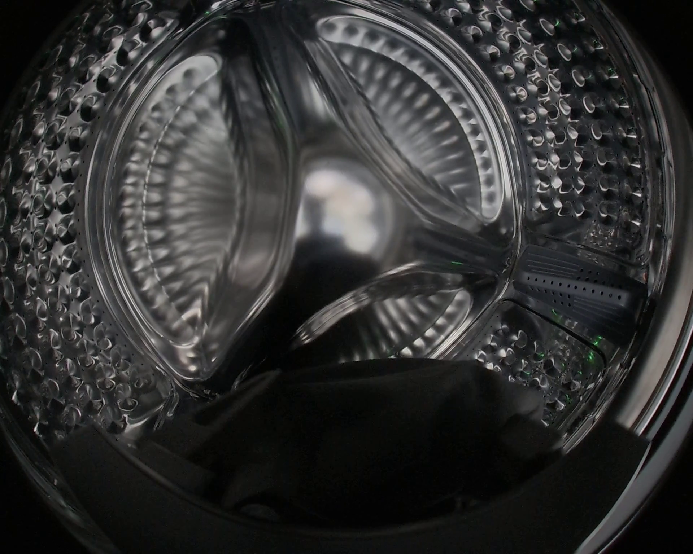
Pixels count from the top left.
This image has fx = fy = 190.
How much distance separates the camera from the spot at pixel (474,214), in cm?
I'd estimate 17.8 cm.
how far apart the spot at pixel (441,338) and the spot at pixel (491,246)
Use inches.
Close to 5.7 in.
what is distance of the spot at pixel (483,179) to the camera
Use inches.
7.1 in.
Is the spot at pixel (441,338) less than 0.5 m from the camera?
yes
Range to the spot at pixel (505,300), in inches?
About 8.8 in.
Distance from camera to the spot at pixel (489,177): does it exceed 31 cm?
no
